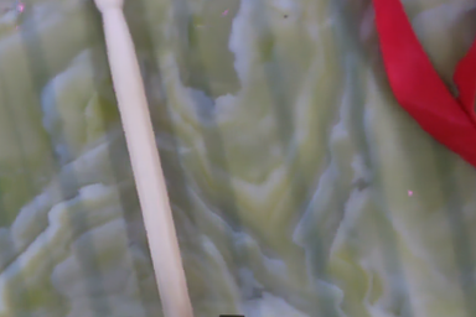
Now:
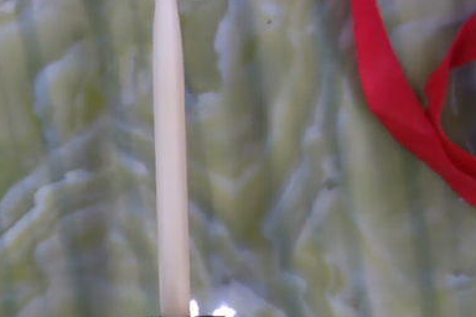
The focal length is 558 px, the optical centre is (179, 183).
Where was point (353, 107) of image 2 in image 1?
[380, 100]
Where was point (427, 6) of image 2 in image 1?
out of view
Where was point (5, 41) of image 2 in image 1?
[8, 53]
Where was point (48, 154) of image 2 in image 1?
[60, 169]
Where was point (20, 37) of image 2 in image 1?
[24, 48]
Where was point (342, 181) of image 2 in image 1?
[374, 180]
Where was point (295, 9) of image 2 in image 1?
[312, 1]
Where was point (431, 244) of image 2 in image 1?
[472, 241]
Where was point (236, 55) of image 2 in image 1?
[252, 53]
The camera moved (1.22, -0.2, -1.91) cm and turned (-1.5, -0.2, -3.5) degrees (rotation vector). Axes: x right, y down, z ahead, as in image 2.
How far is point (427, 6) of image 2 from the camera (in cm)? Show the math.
In image 1: out of view, so can't triangulate
Estimated depth ≈ 31.7 cm
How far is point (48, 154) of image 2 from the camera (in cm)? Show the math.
In image 1: (60, 169)
Lens distortion: small
Without the rotation = (60, 169) rotated by (1.5, 0.2, 3.5) degrees = (63, 147)
Parallax in x = 63 - 48 = 15 px
Pixels from centre = 63 - 179 = -116 px
Depth = (focal length * move right - pixels from centre * move ahead) / parallax = (558 * 1.22 - (-116) * (-1.91)) / 15 = (680.76 - 221.56) / 15 = 459.2 / 15 = 30.6 cm
